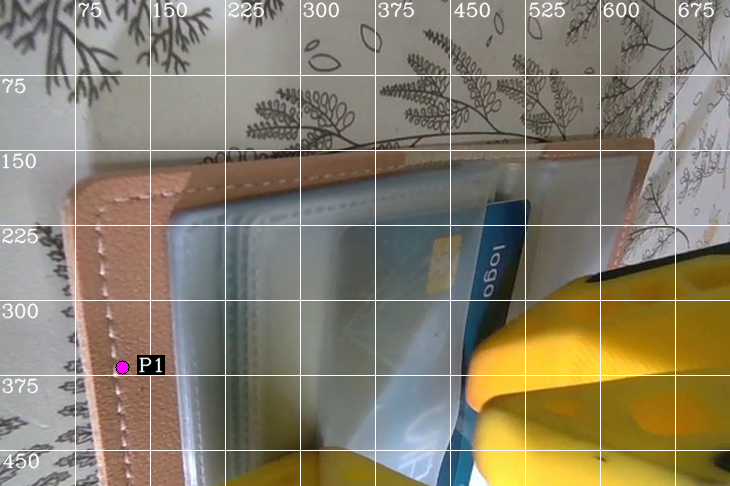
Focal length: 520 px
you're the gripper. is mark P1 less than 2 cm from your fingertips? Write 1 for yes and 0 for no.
0

